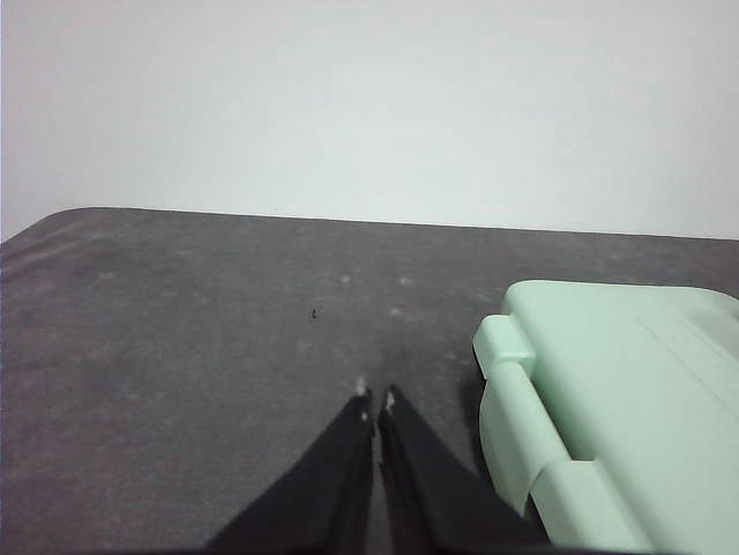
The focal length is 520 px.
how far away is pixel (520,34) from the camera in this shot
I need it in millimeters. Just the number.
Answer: 636
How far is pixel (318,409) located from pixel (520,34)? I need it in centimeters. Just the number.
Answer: 51.9
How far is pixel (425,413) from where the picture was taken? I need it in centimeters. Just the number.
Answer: 36.3
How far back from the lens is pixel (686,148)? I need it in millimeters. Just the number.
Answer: 713
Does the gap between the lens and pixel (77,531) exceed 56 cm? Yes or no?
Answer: no
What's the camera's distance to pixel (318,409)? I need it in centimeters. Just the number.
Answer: 35.8
